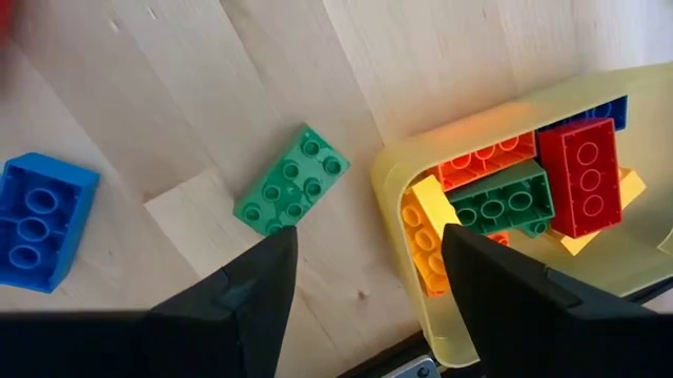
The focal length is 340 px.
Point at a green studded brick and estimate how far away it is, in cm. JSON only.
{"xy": [292, 180], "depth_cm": 18.6}
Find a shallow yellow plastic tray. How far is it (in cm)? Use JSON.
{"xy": [494, 158], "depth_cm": 21.2}
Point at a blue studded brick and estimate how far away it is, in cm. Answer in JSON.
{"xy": [39, 218], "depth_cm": 16.4}
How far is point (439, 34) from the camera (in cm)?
19.9
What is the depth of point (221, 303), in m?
0.061
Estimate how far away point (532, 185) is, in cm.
20.2
